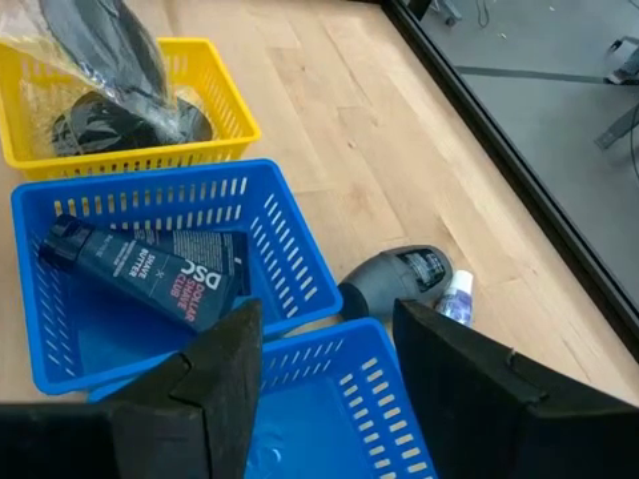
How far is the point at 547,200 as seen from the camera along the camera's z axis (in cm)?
44.4

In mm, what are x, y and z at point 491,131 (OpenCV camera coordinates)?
(185, -118, 483)

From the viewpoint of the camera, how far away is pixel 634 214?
7.291ft

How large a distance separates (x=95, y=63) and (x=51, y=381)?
17.6 centimetres

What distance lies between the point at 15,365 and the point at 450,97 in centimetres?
49.7

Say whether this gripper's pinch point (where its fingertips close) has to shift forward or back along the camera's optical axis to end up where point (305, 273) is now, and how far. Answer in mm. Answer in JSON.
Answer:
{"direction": "forward", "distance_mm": 149}

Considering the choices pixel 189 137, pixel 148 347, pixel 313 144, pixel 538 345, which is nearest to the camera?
pixel 148 347

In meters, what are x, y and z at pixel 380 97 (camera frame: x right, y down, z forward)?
(0.064, -0.153, 0.474)

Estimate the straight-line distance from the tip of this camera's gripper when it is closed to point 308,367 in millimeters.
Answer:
149

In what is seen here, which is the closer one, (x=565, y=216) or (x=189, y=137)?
(x=189, y=137)

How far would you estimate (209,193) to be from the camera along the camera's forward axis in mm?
273

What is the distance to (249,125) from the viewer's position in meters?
0.294

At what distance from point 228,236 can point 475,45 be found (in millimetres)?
2879

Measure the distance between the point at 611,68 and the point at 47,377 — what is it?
3.952 metres

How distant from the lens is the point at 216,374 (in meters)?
0.065

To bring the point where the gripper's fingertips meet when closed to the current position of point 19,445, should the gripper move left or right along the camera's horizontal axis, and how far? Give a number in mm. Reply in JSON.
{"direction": "left", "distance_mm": 27}

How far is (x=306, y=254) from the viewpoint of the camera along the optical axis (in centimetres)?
25.7

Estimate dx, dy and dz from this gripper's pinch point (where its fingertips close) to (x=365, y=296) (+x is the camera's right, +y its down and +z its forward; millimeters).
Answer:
(26, 16, 163)

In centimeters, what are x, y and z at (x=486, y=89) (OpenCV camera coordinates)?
(90.8, -82.0, 243.9)

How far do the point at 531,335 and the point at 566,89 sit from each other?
9.661 ft

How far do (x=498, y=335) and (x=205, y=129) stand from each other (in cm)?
27.2

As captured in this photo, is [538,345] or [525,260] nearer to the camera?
[538,345]

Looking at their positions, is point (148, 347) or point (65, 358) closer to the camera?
point (65, 358)

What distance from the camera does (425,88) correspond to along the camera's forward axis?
0.520 m

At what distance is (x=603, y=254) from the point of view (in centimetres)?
194.6

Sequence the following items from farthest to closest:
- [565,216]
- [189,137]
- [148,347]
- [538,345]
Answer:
[565,216] → [538,345] → [189,137] → [148,347]

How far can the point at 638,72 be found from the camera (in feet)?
10.155
